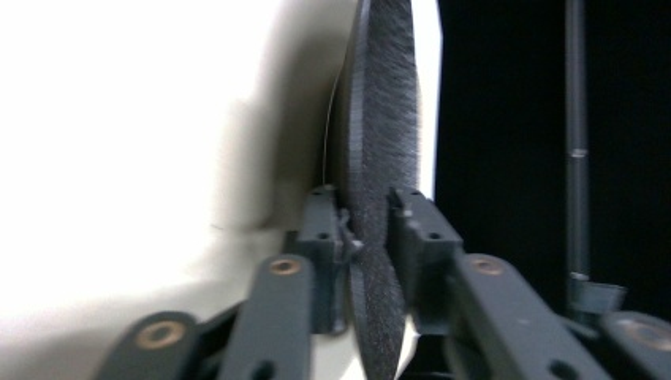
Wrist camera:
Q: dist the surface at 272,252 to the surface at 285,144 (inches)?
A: approx. 1.7 in
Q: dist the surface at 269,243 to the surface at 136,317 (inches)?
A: approx. 1.6 in
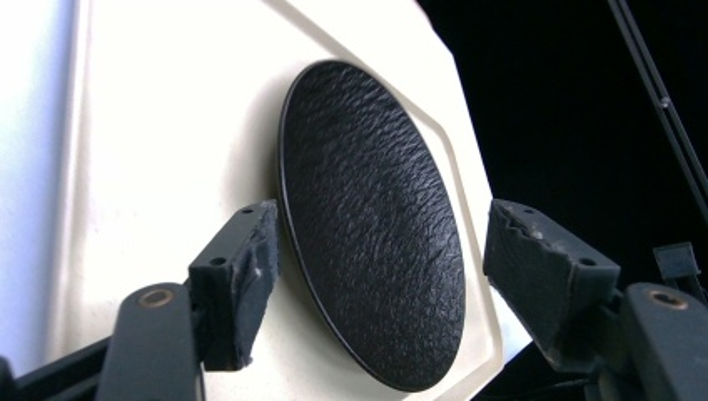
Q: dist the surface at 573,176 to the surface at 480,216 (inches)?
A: approx. 21.8 in
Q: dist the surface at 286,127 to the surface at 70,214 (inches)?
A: approx. 3.6 in
